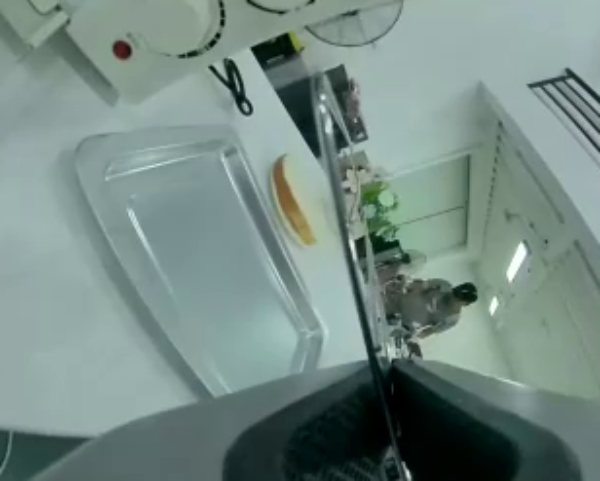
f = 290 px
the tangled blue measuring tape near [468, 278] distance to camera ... Not in view.
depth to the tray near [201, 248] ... 26 centimetres.
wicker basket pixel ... No wicker basket in view.
